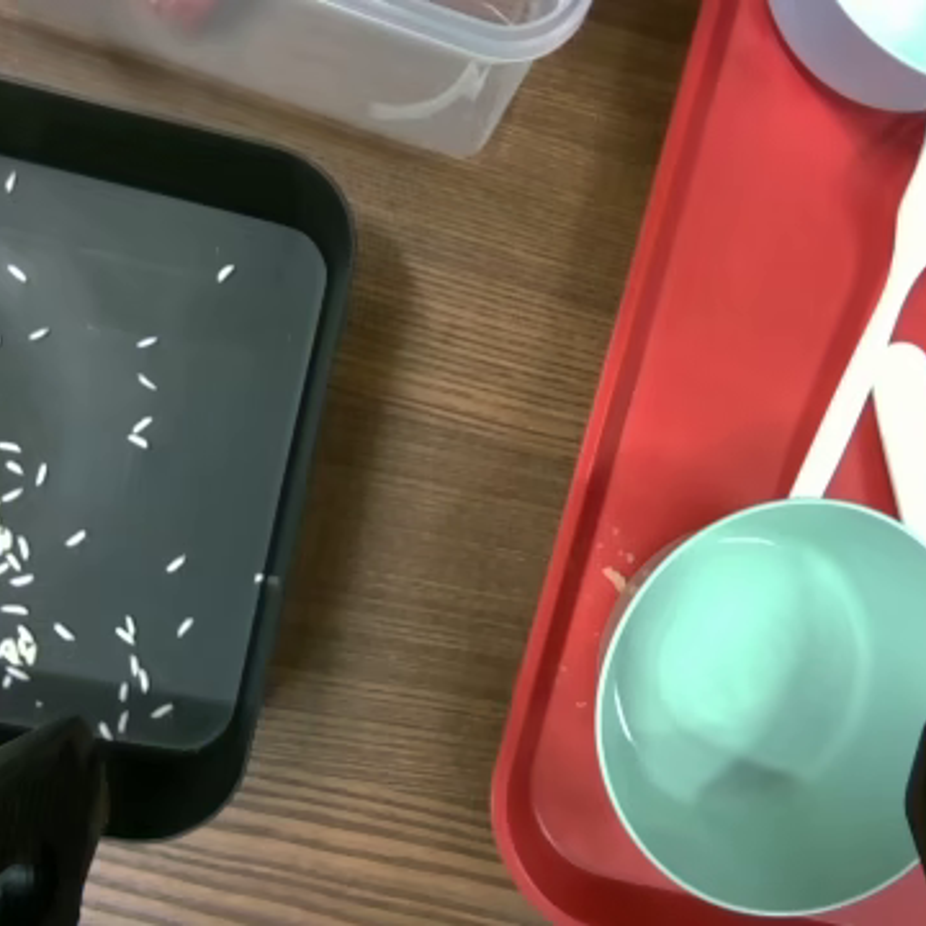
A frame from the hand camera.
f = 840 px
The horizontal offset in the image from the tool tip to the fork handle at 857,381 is 11.7 centimetres to the right.
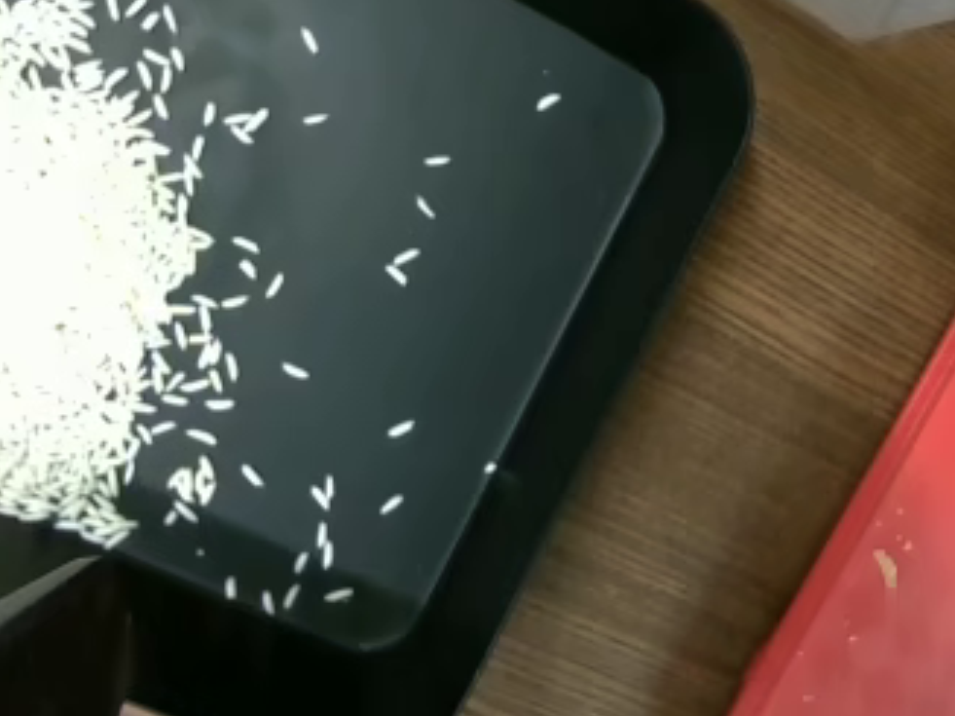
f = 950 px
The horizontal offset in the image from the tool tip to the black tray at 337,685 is 6.2 centimetres to the left.
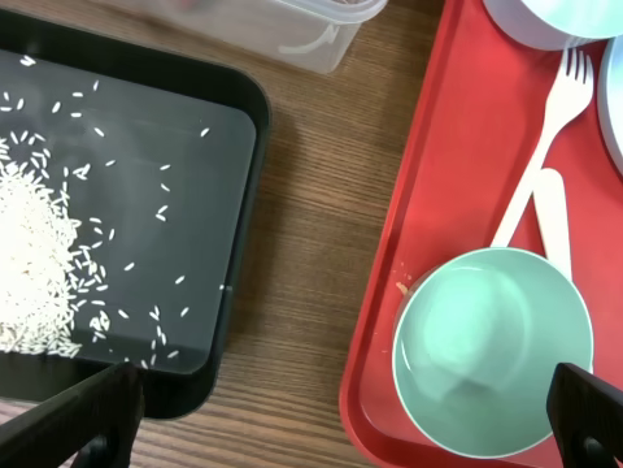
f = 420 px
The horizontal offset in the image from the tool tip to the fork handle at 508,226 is 10.6 centimetres to the right.
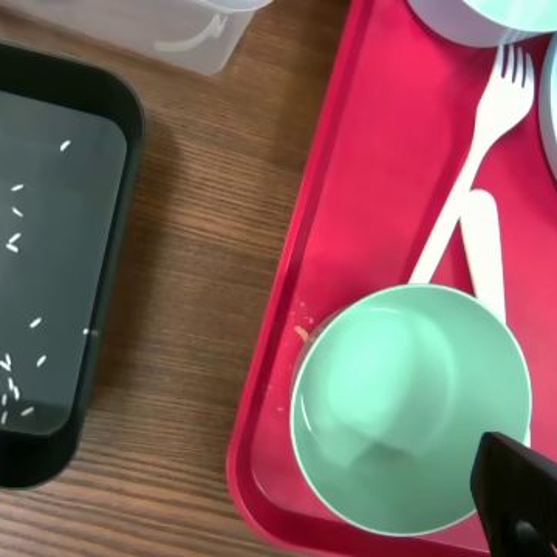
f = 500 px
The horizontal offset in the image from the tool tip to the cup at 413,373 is 9.9 centimetres to the right.
